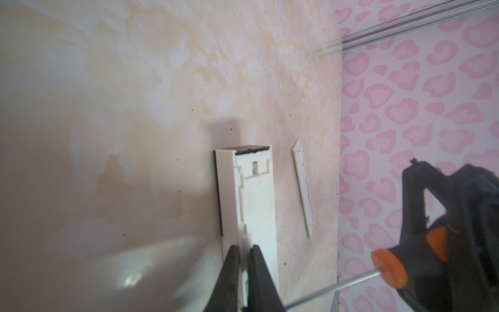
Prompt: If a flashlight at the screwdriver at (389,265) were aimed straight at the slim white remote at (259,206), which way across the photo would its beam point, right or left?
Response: left

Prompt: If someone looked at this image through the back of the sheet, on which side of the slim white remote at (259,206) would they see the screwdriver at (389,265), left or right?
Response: left

